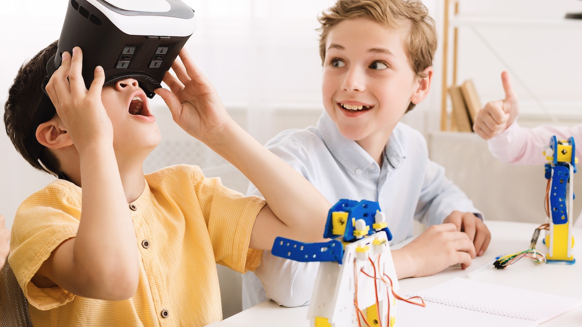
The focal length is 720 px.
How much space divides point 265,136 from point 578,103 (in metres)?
1.15

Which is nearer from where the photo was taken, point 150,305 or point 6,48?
point 150,305

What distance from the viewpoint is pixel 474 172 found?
85.7 inches

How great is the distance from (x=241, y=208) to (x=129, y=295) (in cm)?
28

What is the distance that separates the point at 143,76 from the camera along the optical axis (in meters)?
1.02

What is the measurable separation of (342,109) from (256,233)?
16.4 inches

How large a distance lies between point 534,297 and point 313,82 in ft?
5.77

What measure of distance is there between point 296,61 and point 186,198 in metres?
1.66

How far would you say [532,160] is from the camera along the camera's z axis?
1894mm

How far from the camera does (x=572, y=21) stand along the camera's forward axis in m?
2.18

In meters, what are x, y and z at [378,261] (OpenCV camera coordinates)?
(0.11, 0.12, 0.88)

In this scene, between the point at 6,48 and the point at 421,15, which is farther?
the point at 6,48

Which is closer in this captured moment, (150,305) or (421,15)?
(150,305)

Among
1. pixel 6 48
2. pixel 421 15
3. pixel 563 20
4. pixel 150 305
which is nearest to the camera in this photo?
pixel 150 305

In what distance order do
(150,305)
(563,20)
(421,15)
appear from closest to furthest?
(150,305) < (421,15) < (563,20)

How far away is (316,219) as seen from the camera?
1.14 metres

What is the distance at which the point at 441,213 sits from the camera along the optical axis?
61.6 inches

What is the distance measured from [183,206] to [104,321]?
23cm

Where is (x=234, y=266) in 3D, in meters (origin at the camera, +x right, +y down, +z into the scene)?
(-0.09, 0.17, 1.15)

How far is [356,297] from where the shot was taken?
33.0 inches

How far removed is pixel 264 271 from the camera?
43.8 inches

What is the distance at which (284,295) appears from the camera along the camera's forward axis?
1.06 meters

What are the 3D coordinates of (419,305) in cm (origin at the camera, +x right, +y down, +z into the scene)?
(18, 20, 104)
